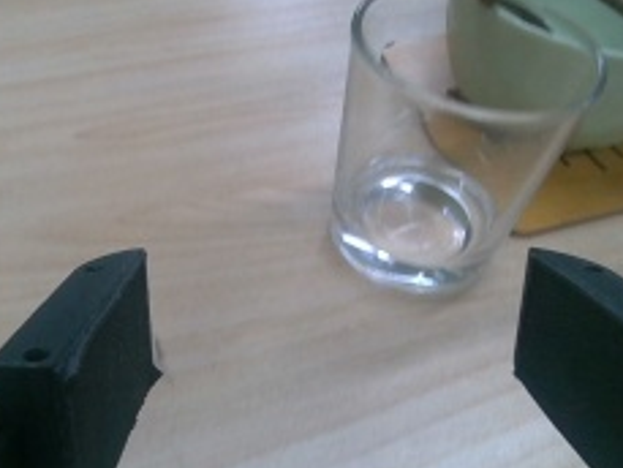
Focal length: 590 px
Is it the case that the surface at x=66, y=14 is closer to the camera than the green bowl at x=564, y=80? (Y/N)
N
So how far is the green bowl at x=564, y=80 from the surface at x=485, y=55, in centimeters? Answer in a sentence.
As the crow flies, the green bowl at x=564, y=80 to the surface at x=485, y=55 is 3.2 cm.
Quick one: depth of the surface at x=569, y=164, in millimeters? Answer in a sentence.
Seen from the camera, the surface at x=569, y=164 lies at a depth of 273 mm.
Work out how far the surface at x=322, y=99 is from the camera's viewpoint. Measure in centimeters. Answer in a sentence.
The camera is separated from the surface at x=322, y=99 by 29.1 cm.
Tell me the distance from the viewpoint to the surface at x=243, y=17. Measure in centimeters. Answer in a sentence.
In this image, the depth of the surface at x=243, y=17 is roughly 33.4 cm.
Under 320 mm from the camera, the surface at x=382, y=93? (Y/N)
Y
